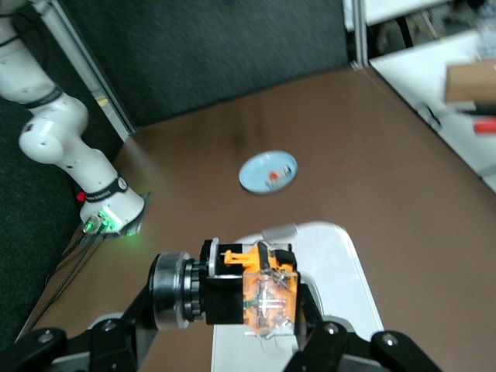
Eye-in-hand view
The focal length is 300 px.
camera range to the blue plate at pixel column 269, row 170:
94.0 centimetres.
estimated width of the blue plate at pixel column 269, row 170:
18.3 centimetres.
